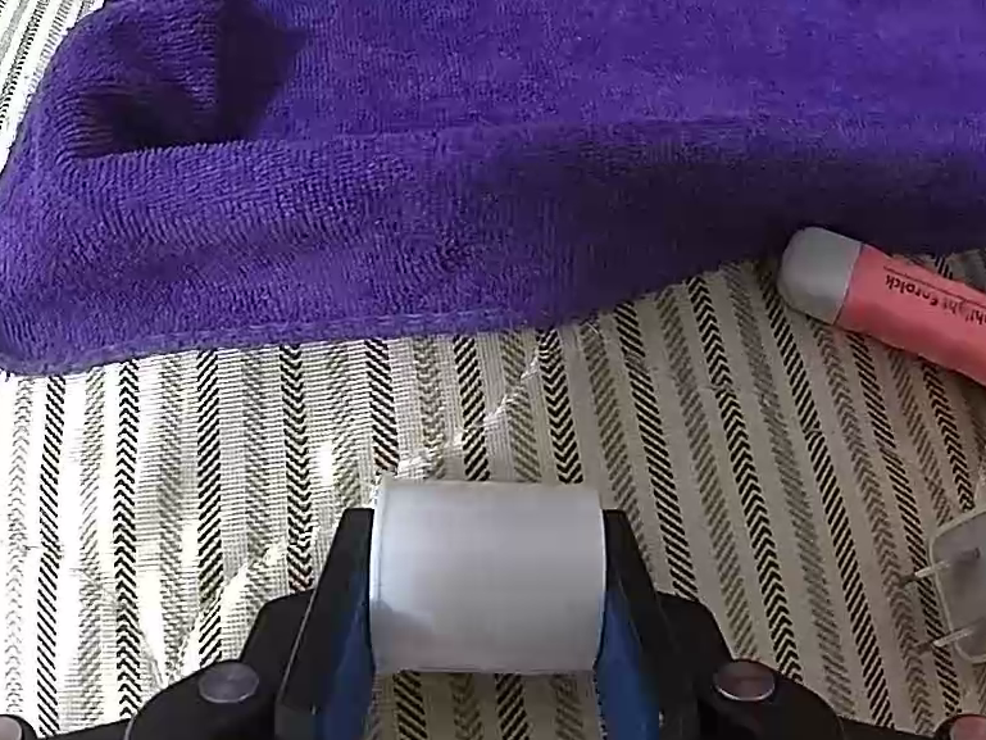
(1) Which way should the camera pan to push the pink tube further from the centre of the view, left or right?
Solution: Left.
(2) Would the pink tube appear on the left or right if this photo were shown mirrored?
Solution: Left.
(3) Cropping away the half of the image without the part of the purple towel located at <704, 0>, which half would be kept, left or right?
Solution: Right.
